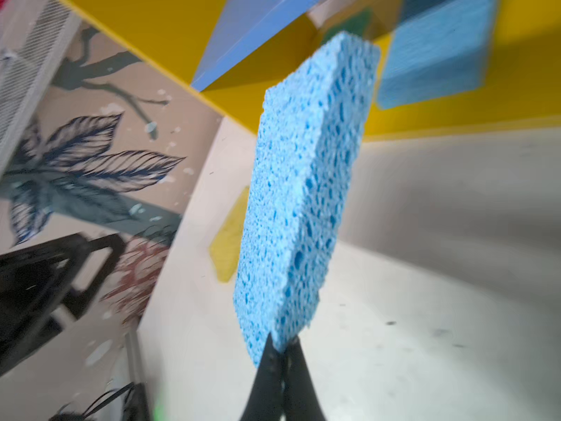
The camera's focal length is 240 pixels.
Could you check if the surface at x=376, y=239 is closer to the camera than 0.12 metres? no
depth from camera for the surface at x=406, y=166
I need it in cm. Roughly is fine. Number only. 20
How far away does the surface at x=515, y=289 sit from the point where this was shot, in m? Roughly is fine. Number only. 0.13
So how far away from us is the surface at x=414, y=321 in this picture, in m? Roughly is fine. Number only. 0.16
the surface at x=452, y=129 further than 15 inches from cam no
